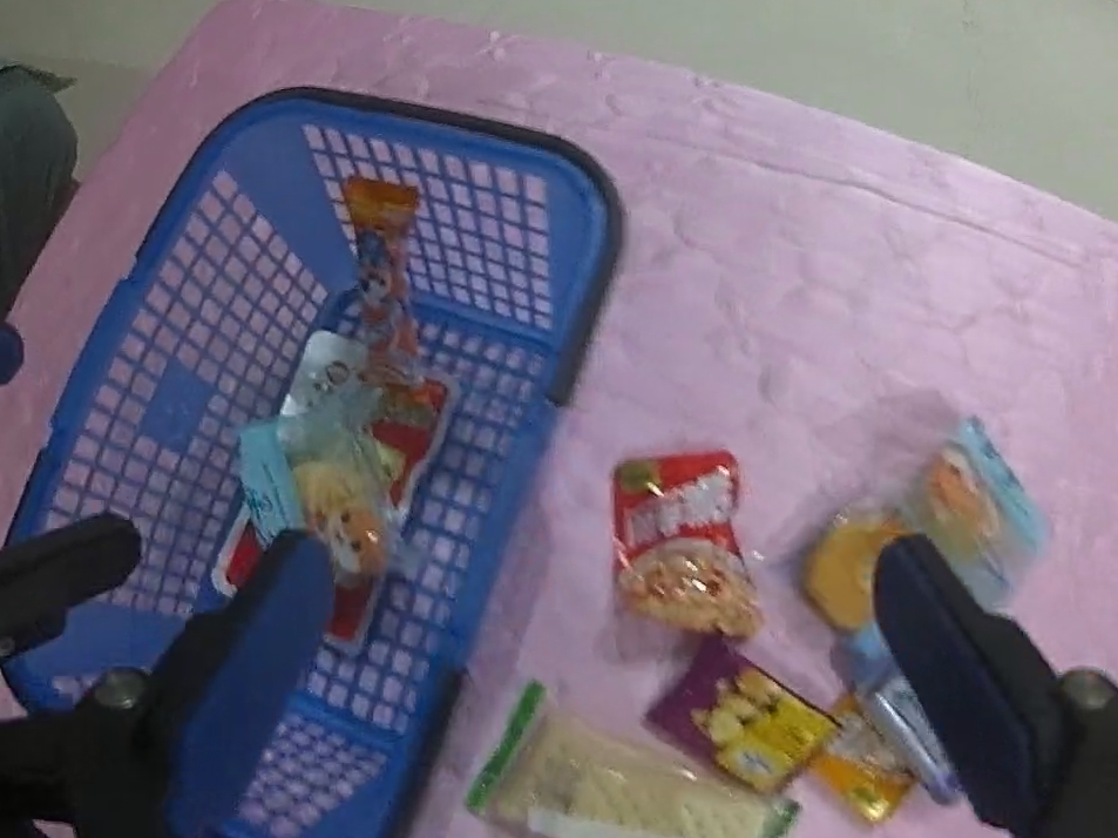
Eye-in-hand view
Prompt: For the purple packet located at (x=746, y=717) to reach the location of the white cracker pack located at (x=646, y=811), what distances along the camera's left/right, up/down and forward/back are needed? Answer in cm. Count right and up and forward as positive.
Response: (-4.4, -2.6, -3.1)

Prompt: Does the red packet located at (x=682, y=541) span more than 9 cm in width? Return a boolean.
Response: false

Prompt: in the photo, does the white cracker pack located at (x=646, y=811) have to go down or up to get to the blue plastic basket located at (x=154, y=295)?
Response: up

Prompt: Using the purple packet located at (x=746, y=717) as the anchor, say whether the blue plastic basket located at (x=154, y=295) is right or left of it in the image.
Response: left

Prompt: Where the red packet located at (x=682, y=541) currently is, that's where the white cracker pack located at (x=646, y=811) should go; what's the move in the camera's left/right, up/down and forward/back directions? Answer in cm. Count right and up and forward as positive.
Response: (1.7, 9.8, 6.6)

